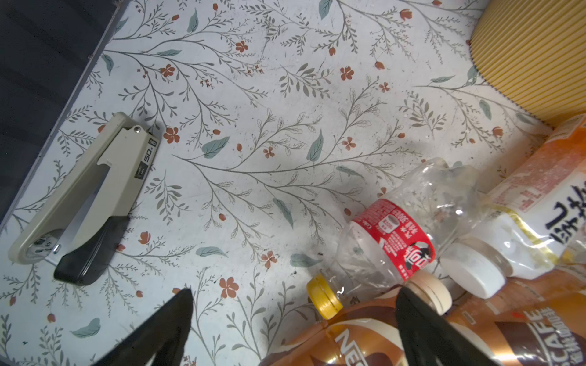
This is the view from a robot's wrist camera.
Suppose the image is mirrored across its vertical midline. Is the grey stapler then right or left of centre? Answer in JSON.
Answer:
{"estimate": "right"}
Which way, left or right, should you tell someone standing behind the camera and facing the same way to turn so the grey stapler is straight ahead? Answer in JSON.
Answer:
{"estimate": "left"}
